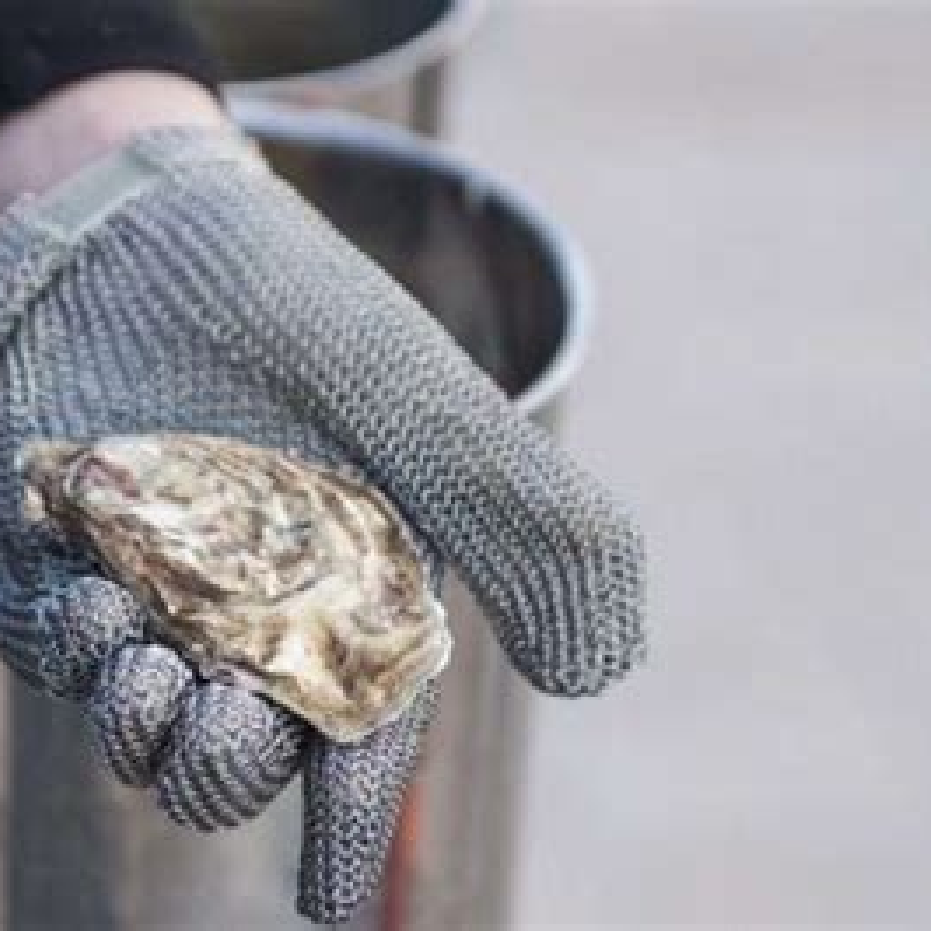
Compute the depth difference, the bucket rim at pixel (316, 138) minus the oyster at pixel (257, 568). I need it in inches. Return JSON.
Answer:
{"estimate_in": 14.2}
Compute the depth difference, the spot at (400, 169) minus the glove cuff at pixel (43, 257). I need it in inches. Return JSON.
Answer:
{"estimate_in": 11.0}
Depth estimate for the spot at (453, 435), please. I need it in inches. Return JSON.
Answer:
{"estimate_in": 44.1}
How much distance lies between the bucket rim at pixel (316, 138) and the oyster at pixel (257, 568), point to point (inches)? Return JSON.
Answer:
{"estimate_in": 14.9}
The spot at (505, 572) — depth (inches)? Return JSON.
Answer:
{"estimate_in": 44.1}
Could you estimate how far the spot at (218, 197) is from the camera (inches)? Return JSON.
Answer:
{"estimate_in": 46.2}
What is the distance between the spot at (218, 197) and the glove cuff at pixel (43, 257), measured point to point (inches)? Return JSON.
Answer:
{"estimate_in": 1.7}
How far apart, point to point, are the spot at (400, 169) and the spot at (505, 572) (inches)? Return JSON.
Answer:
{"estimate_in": 14.1}
